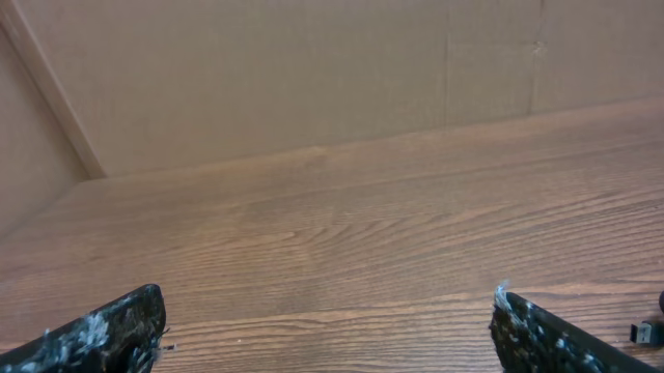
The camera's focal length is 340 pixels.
Operator: For my depth test, please say which of the spot at <369, 319> and the brown cardboard wall near <310, 72> is the farther object.
(A) the brown cardboard wall near <310, 72>
(B) the spot at <369, 319>
Robot: A
Operator: What's the z-distance of the spot at <60, 300> from the camera?
(A) 37.4cm
(B) 25.9cm
Robot: A
Operator: The spot at <340, 217> is how far from the camera?
(A) 130.5cm
(B) 74.2cm
(C) 229.5cm
(D) 42.1cm
Robot: D
Operator: quick check: the spot at <391, 270> or the spot at <180, 22> closer to cam?
(A) the spot at <391, 270>
(B) the spot at <180, 22>
Robot: A
Operator: Estimate the camera's range to the spot at <633, 74>.
(A) 220.2cm
(B) 28.2cm
(C) 56.0cm
(D) 111.0cm
Robot: C
